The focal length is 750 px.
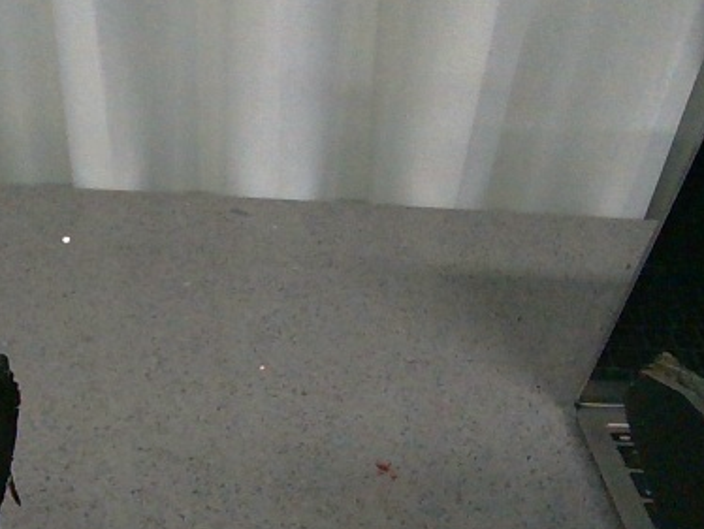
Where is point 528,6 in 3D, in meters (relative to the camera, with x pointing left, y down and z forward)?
(-0.132, -0.195, 0.579)

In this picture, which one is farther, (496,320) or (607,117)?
(607,117)

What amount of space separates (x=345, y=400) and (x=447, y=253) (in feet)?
0.597

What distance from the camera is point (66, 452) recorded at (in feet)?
1.274

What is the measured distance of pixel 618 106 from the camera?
0.641 m

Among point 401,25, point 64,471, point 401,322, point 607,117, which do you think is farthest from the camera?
point 607,117

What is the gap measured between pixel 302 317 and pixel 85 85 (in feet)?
0.845

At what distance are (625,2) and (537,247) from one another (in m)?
0.200

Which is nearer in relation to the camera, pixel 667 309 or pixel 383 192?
pixel 667 309

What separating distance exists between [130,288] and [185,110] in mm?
180

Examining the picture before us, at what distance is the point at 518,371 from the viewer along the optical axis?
0.485 metres

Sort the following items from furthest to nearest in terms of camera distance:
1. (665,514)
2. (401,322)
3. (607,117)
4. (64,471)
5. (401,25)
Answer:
1. (607,117)
2. (401,25)
3. (401,322)
4. (64,471)
5. (665,514)

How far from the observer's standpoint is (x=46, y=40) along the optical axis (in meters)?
0.562

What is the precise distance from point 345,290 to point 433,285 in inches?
2.55

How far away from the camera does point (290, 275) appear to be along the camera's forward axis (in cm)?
54.3

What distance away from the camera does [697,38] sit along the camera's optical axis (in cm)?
59.4

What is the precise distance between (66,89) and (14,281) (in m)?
0.170

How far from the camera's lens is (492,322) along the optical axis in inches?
20.60

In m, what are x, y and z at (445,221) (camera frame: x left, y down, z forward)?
(-0.074, -0.036, 0.627)

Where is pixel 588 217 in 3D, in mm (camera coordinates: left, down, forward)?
(-196, -40, 657)

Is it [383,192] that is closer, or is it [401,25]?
[401,25]

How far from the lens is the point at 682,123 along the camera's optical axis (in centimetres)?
66.3

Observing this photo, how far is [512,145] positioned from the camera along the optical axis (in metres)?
0.657
